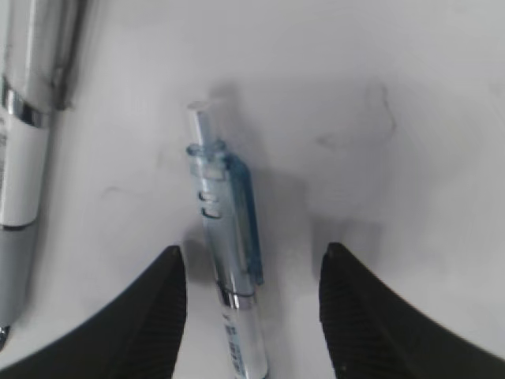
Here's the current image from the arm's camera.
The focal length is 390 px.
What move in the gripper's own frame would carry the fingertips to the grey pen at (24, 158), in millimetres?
left: 58 millimeters / up: 36 millimeters / back: 6 millimeters
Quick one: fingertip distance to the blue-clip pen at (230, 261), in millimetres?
10 millimeters
